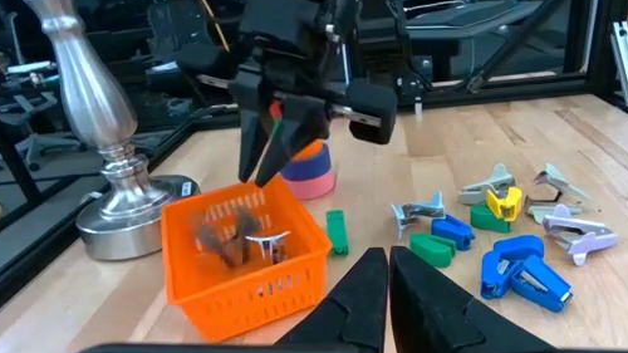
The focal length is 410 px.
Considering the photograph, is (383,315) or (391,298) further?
(391,298)

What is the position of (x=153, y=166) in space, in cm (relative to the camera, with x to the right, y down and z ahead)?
(-24.2, -1.5, 64.1)

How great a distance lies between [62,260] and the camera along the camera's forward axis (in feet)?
1.41

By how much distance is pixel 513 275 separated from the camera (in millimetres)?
280

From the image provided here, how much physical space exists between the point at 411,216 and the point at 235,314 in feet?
0.62

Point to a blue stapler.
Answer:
(525, 278)

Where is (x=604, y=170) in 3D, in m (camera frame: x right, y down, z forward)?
(0.318, -0.007, 0.418)

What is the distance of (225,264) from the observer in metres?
0.37

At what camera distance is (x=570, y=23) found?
679 millimetres

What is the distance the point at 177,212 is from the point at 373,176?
231 millimetres

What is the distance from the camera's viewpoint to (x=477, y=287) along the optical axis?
0.29 m

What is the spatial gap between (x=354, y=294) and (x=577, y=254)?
0.30 meters

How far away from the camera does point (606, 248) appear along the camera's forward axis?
1.008ft

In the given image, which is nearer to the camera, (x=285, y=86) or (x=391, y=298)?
(x=391, y=298)

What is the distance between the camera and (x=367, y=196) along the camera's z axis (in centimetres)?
45.1

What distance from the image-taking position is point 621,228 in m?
0.33

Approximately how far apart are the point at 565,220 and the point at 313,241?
20.7 centimetres
